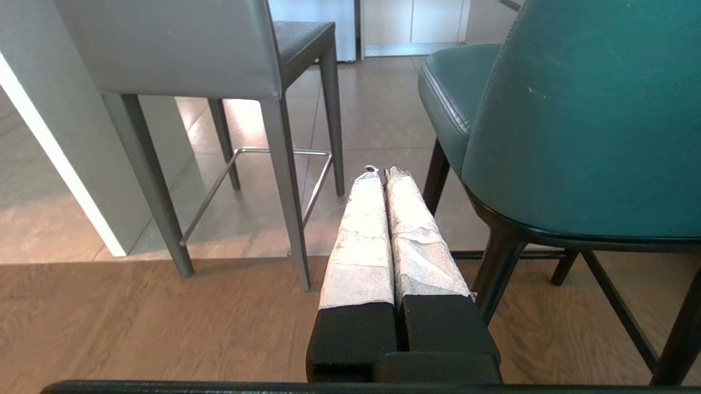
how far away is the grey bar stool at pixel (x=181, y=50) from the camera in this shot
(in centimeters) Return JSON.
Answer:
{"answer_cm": 59}
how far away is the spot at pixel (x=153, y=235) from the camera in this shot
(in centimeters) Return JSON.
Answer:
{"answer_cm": 113}
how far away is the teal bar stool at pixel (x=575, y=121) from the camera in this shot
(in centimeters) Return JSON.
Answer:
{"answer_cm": 24}
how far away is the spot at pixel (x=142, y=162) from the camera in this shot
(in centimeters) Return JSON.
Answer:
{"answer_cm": 76}
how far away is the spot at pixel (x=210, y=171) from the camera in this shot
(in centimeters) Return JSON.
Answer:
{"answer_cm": 140}
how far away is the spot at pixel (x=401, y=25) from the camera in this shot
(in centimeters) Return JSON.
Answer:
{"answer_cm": 236}
